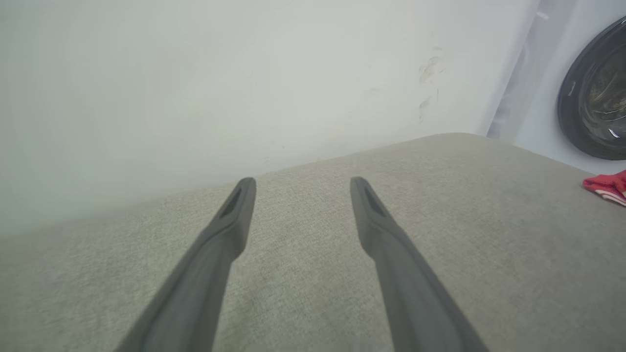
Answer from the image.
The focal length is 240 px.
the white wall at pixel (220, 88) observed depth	38.7 cm
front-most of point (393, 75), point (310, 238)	Point (310, 238)
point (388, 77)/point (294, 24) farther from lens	Point (388, 77)
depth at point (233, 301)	15.1 cm
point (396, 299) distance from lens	6.4 cm
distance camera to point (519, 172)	33.8 cm
